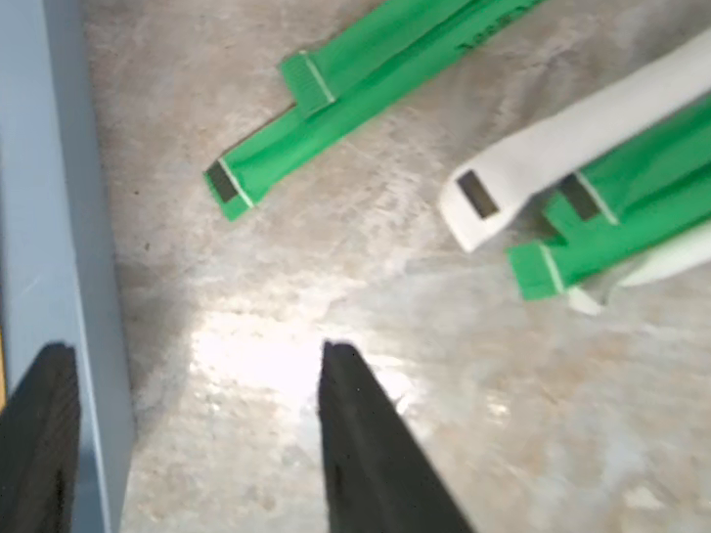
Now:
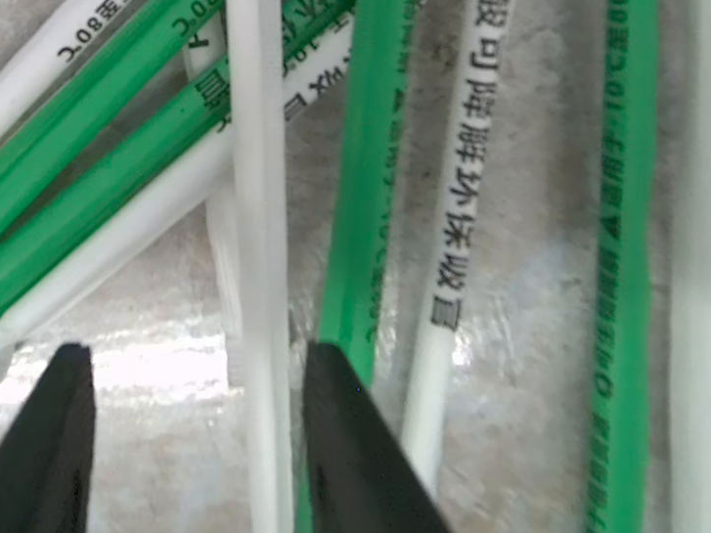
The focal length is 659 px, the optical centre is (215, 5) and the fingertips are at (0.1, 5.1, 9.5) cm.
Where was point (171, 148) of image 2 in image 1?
out of view
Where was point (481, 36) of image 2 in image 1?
out of view
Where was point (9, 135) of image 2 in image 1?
[698, 100]
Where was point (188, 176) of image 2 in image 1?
out of view
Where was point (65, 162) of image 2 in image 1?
out of view
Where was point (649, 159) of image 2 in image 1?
out of view
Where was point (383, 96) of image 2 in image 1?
out of view
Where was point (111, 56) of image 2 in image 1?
out of view
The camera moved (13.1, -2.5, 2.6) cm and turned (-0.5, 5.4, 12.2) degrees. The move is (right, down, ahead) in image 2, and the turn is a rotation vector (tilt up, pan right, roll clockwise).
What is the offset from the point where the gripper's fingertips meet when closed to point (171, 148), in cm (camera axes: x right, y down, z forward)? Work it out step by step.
In image 1: out of view, so can't triangulate
Depth by eye ≈ 12.4 cm
Right of the camera ≈ -0.8 cm
Down from the camera ≈ 2.5 cm
From the fingertips = (right, down, depth) − fingertips = (-0.8, 2.5, 12.4) − (0.1, 5.1, 9.5) = (-0.9, -2.6, 2.9) cm
Would the fingertips close on that exact spot? no
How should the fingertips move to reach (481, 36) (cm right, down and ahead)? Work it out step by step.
In image 1: out of view, so can't triangulate
Depth by eye ≈ 11.2 cm
Right of the camera = (x − centre x) × depth ÷ focal length = (481 − 215) × 11.2 ÷ 659 = 4.5 cm
Down from the camera = (y − centre y) × depth ÷ focal length = (36 − 5) × 11.2 ÷ 659 = 0.5 cm
From the fingertips = (right, down, depth) − fingertips = (4.5, 0.5, 11.2) − (0.1, 5.1, 9.5) = (4.4, -4.6, 1.7) cm
Would the fingertips close on that exact spot? no
